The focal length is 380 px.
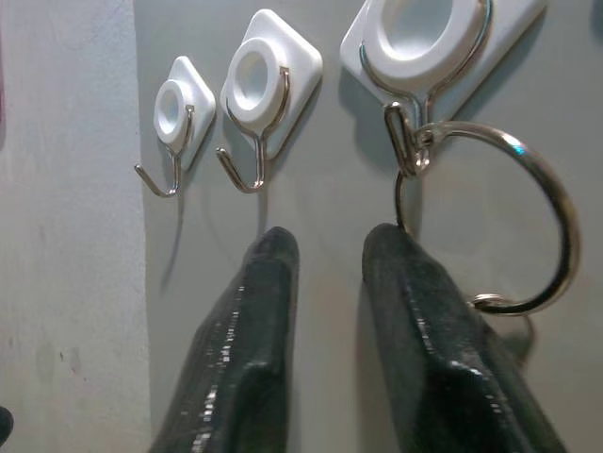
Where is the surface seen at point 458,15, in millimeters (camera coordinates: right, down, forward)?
(34, -46, 83)

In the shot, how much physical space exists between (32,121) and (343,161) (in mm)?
420

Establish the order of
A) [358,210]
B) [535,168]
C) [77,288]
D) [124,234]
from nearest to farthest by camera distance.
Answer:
[535,168], [358,210], [124,234], [77,288]

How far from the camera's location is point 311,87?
0.392ft

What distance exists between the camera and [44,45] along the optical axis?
1.148ft

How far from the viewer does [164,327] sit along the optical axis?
20.4 cm

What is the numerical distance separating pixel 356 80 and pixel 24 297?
51.7 cm

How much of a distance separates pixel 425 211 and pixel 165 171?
142mm

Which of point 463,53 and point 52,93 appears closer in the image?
point 463,53

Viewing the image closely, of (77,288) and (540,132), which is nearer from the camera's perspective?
(540,132)

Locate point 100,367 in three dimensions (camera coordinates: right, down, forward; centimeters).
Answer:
(-14.8, 10.6, 27.7)

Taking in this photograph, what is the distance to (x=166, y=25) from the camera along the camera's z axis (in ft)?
0.604

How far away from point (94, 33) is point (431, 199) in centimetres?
27.1

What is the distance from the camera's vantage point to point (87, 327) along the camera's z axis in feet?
0.969

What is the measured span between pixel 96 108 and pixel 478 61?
258 millimetres

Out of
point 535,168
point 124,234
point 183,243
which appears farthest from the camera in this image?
point 124,234

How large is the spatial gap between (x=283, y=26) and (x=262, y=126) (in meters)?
0.033

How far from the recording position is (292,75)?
0.124m

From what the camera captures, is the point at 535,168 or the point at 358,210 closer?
the point at 535,168

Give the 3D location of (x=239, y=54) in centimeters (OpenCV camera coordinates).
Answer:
(-2.3, -6.1, 13.8)

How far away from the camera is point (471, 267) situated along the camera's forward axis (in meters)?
0.086

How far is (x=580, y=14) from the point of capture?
0.072 m

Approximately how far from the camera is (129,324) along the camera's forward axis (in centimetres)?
23.8
